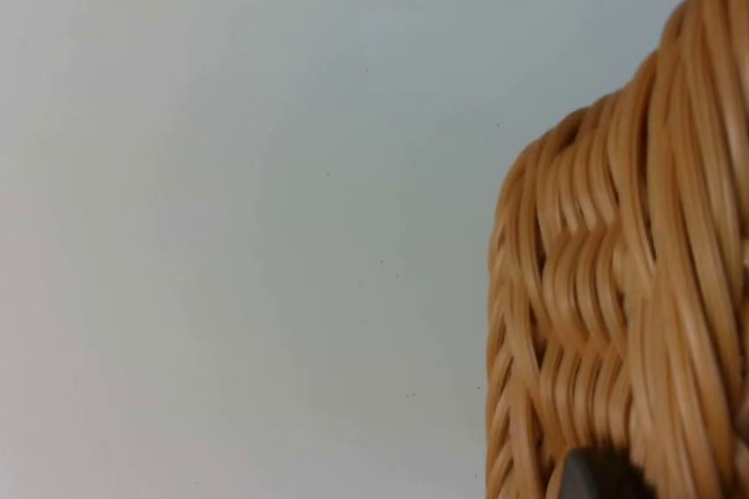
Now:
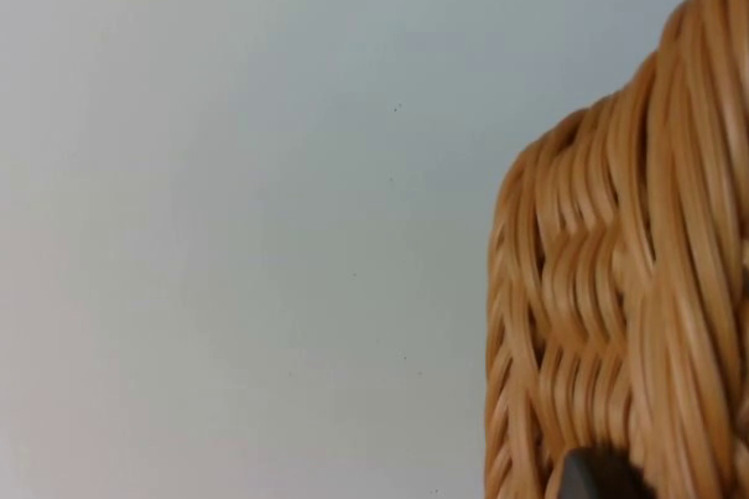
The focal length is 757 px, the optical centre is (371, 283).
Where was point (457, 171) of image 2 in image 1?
[435, 62]
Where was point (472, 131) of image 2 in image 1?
[451, 19]
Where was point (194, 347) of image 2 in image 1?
[160, 248]
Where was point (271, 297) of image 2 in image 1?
[240, 197]
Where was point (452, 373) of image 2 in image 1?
[429, 275]
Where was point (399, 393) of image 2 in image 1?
[375, 295]
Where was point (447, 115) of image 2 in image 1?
[425, 0]
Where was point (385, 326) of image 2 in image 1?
[360, 227]
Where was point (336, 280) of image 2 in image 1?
[308, 179]
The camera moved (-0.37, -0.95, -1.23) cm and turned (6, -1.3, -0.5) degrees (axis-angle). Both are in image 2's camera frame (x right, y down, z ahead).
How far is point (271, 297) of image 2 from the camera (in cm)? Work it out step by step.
Match in image 1: (240, 197)
Lens distortion: small
Without the rotation = (240, 197) rotated by (-6, 1.3, 0.5) degrees = (259, 276)
Parallax in y = 276 - 297 = -21 px
Pixels from centre = 276 - 283 = -7 px
Depth = (focal length * move down - pixels from centre * move ahead) / parallax = (757 * (-0.95) - (-7) * (-1.23)) / (-21) = (-719.15 - 8.61) / (-21) = -727.76 / (-21) = 34.7 cm
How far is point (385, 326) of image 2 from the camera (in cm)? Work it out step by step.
Match in image 1: (360, 227)
Lens distortion: small
Without the rotation = (360, 227) rotated by (-6, 1.3, 0.5) degrees = (377, 306)
Parallax in y = 306 - 326 = -20 px
Pixels from centre = 306 - 283 = 23 px
Depth = (focal length * move down - pixels from centre * move ahead) / parallax = (757 * (-0.95) - 23 * (-1.23)) / (-20) = (-719.15 - (-28.29)) / (-20) = -690.86 / (-20) = 34.5 cm
